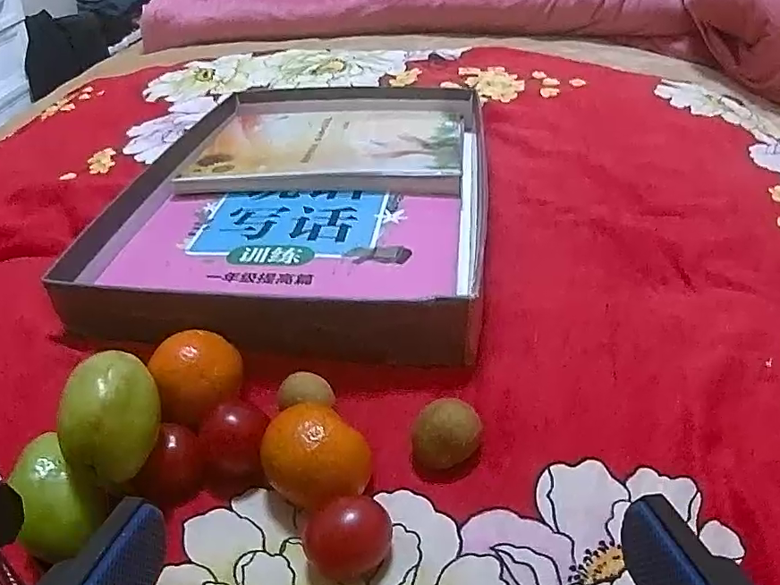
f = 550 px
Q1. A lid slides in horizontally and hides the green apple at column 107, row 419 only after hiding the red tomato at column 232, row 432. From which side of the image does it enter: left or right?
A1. right

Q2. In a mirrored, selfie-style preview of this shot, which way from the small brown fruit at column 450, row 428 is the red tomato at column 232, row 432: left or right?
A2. right

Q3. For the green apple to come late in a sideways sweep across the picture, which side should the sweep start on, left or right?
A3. right

